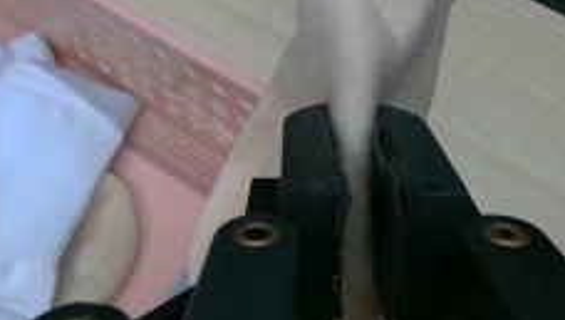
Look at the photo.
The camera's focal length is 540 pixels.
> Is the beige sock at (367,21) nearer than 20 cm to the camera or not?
Yes
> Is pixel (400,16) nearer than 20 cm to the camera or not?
Yes
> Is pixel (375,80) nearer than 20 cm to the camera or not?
Yes
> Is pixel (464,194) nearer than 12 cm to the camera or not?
Yes
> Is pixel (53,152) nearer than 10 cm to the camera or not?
No
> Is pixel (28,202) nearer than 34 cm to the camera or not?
Yes
